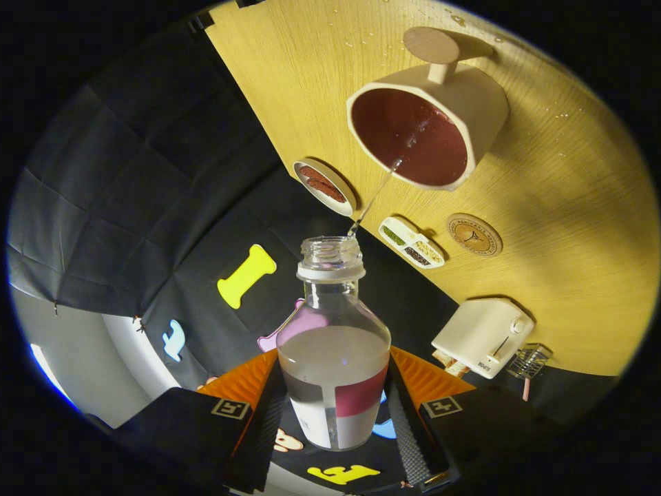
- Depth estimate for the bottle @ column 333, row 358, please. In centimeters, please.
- 9.1 centimeters
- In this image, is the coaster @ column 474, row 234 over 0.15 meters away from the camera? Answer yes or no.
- Yes
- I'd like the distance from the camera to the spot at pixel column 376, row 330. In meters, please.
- 0.105 meters
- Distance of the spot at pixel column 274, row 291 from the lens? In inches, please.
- 33.1 inches
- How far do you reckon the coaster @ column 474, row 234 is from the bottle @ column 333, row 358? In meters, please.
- 0.291 meters
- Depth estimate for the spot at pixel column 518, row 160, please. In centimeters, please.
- 13.0 centimeters
